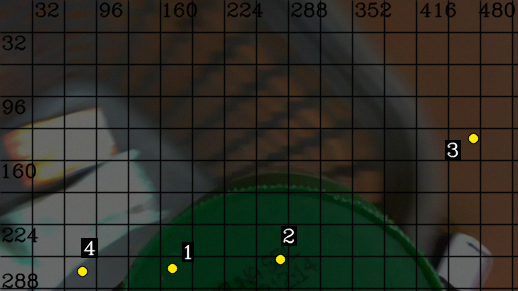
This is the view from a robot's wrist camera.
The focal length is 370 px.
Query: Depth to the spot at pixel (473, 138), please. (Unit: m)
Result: About 0.531 metres from the camera.
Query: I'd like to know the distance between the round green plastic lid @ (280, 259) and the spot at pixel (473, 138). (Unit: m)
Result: My estimate is 0.562 metres.
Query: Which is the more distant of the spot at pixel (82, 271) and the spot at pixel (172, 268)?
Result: The spot at pixel (82, 271) sits farther back.
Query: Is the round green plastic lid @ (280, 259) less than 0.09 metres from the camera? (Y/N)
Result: Y.
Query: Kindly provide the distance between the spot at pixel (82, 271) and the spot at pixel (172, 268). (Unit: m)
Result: The distance is about 0.332 metres.
